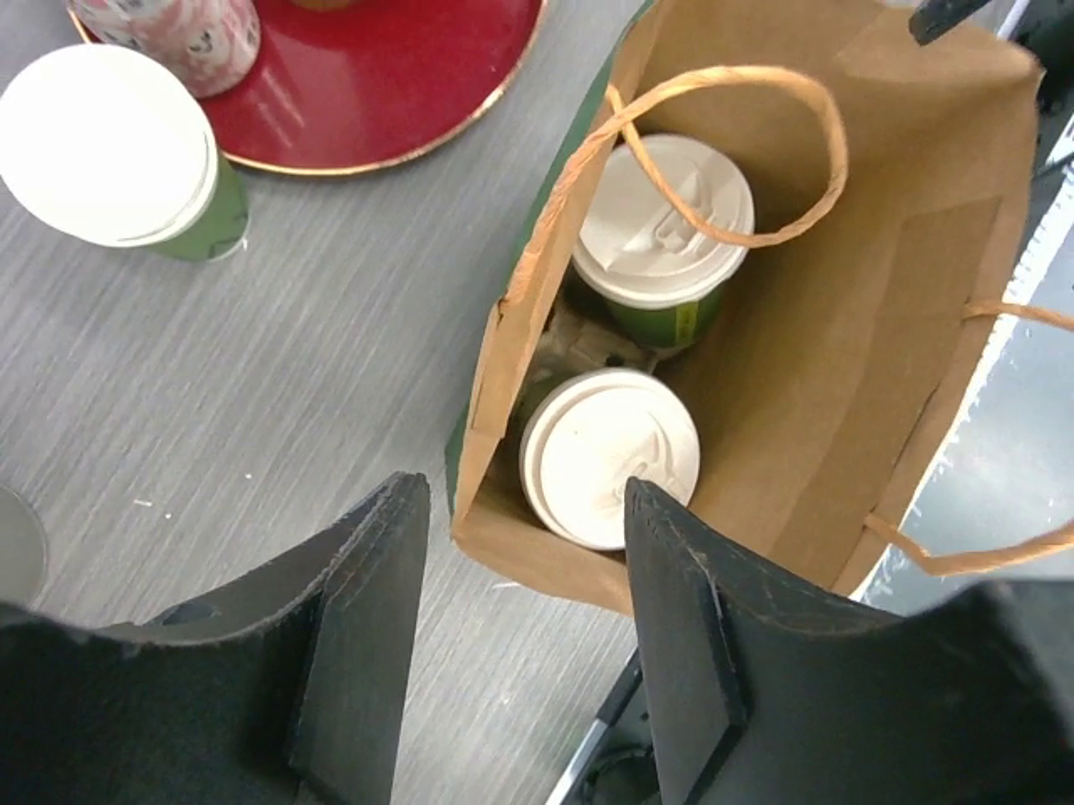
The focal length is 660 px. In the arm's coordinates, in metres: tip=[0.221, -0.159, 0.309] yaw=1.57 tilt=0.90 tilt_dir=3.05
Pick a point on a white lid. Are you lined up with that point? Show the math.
White lid: at (613, 426)
Going straight down, the gripper lands at: (480, 439)
Gap right in the picture ~ 0.058 m
Gap up in the picture ~ 0.011 m
Picture right, in the arm's axes = (cos(yaw), sin(yaw)) = (cos(1.57), sin(1.57)) = (0.001, 1.000)
Picture up, in the arm's axes = (-sin(yaw), cos(yaw)) = (-1.000, 0.001)
Move = gap right * picture right + gap up * picture up = 0.058 * (0.001, 1.000) + 0.011 * (-1.000, 0.001) = (-0.011, 0.058) m
Goal = tip + move = (0.221, -0.159) + (-0.011, 0.058) = (0.210, -0.101) m
Length of the move = sqrt((-0.011)**2 + 0.058**2) = 0.059 m
Lined up (within 0.02 m)? 0.059 >= 0.02, so no
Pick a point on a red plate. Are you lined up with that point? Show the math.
Red plate: at (359, 88)
Going straight down, the gripper lands at: (480, 439)
Gap right in the picture ~ -0.079 m
Gap up in the picture ~ 0.232 m
Picture right, in the arm's axes = (cos(yaw), sin(yaw)) = (cos(1.57), sin(1.57)) = (0.001, 1.000)
Picture up, in the arm's axes = (-sin(yaw), cos(yaw)) = (-1.000, 0.001)
Move = gap right * picture right + gap up * picture up = -0.079 * (0.001, 1.000) + 0.232 * (-1.000, 0.001) = (-0.232, -0.079) m
Goal = tip + move = (0.221, -0.159) + (-0.232, -0.079) = (-0.011, -0.238) m
Length of the move = sqrt((-0.232)**2 + (-0.079)**2) = 0.245 m
Lined up (within 0.02 m)? 0.245 >= 0.02, so no
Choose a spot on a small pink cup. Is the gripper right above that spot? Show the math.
Small pink cup: at (207, 41)
Going straight down, the gripper lands at: (480, 439)
Gap right in the picture ~ -0.154 m
Gap up in the picture ~ 0.225 m
Picture right, in the arm's axes = (cos(yaw), sin(yaw)) = (cos(1.57), sin(1.57)) = (0.001, 1.000)
Picture up, in the arm's axes = (-sin(yaw), cos(yaw)) = (-1.000, 0.001)
Move = gap right * picture right + gap up * picture up = -0.154 * (0.001, 1.000) + 0.225 * (-1.000, 0.001) = (-0.225, -0.154) m
Goal = tip + move = (0.221, -0.159) + (-0.225, -0.154) = (-0.004, -0.313) m
Length of the move = sqrt((-0.225)**2 + (-0.154)**2) = 0.273 m
Lined up (within 0.02 m)? 0.273 >= 0.02, so no
